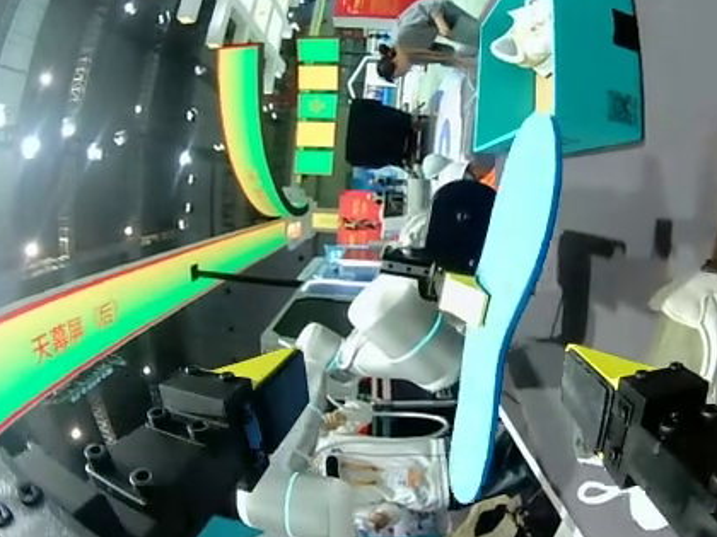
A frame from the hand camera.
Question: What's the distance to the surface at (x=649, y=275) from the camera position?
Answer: 33.2 centimetres.

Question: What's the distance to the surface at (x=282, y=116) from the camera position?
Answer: 789.5 centimetres.

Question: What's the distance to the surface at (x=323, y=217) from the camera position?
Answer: 859.9 centimetres.

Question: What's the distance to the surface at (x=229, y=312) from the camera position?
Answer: 800.3 centimetres.

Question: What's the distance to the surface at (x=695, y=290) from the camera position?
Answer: 17.4 centimetres.

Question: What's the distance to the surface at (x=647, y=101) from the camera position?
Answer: 30.8 centimetres.

